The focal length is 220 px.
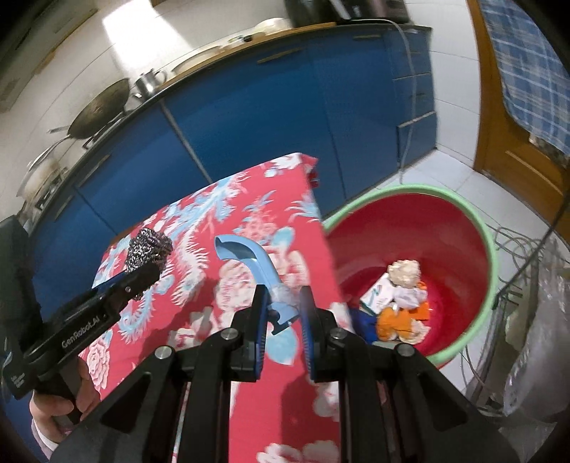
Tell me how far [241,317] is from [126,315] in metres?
0.321

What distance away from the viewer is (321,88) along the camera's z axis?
0.611 meters

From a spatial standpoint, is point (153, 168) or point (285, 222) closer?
point (285, 222)

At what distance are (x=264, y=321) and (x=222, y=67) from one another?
2.124 feet

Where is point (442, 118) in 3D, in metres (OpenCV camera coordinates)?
(0.909, -0.672, 0.869)

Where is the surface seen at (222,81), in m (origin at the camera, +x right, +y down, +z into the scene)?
(-0.172, -0.435, 0.486)

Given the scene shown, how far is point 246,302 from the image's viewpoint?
223 millimetres

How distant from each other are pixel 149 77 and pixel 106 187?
54.5 centimetres

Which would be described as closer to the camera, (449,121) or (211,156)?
(211,156)

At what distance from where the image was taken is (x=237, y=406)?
15.2 cm

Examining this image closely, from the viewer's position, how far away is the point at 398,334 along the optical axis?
327 mm

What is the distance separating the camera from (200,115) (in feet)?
1.716

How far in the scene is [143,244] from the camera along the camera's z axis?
0.557 feet

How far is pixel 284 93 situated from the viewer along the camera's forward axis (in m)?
0.580

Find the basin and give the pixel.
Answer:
(445, 228)

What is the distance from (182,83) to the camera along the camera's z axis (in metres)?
0.439

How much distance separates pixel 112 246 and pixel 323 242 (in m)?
0.561

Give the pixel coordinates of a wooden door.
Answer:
(506, 142)

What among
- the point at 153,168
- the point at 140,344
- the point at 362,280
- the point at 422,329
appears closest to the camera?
the point at 140,344
